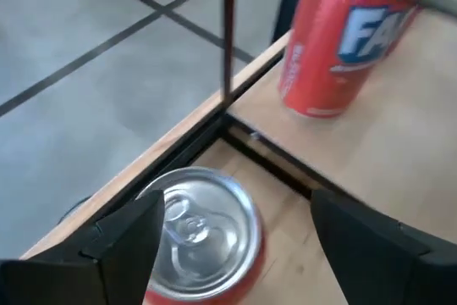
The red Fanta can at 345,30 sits 5 in from the gripper's fingertips.
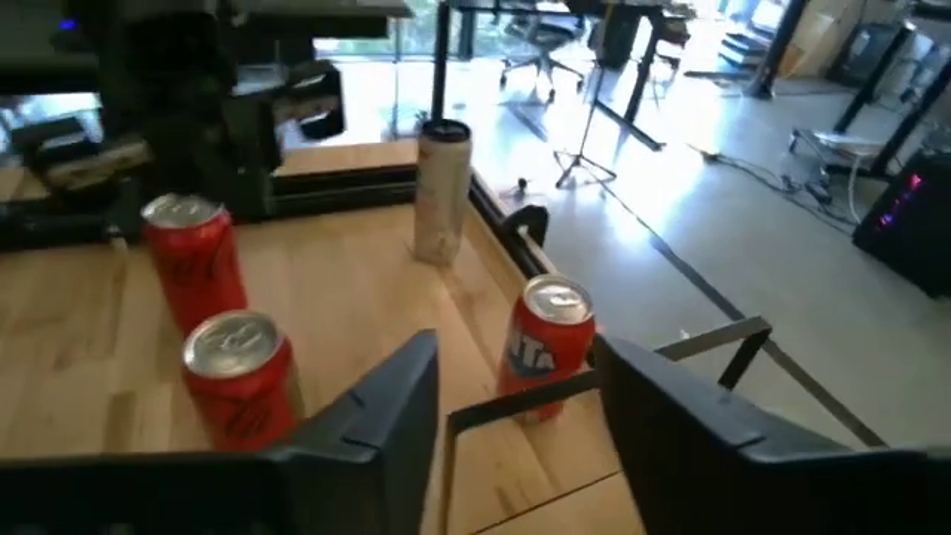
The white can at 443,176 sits 16 in from the gripper's fingertips.
